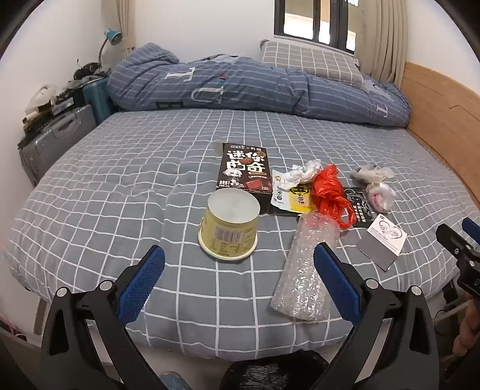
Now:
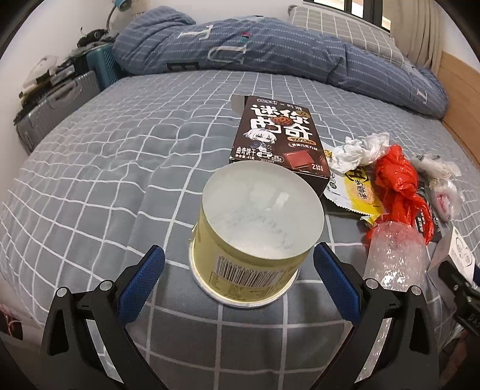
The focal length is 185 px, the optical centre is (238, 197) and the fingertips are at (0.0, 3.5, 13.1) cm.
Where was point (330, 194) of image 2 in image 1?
[276, 203]
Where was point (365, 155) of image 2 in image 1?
[302, 176]
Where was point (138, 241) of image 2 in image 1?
[167, 235]
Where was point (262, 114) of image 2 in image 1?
[233, 158]
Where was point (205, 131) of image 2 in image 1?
[197, 168]
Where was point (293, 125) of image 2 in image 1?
[253, 163]
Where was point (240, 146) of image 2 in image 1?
[221, 179]
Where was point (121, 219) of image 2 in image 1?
[152, 225]
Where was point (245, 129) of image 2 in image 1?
[224, 169]
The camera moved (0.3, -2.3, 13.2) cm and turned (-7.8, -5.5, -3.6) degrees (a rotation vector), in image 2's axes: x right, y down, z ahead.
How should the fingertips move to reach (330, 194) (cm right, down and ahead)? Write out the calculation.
Same point in image 1: (276, 203)
Lens distortion: too large to triangulate
Depth ≈ 16.6 cm
Right of the camera ≈ 9.1 cm
Down from the camera ≈ -0.3 cm
From the fingertips = (right, down, depth) − fingertips = (9.1, -0.3, 16.6) − (0.0, 3.5, 13.1) = (9.1, -3.8, 3.5) cm
Would closing now pinch that exact spot? no
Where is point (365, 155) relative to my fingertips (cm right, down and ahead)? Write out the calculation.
Same point in image 1: (302, 176)
Lens distortion: too large to triangulate
Depth ≈ 17.9 cm
Right of the camera ≈ 15.3 cm
Down from the camera ≈ -5.0 cm
From the fingertips = (right, down, depth) − fingertips = (15.3, -5.0, 17.9) − (0.0, 3.5, 13.1) = (15.3, -8.5, 4.8) cm
Would closing now pinch that exact spot? no
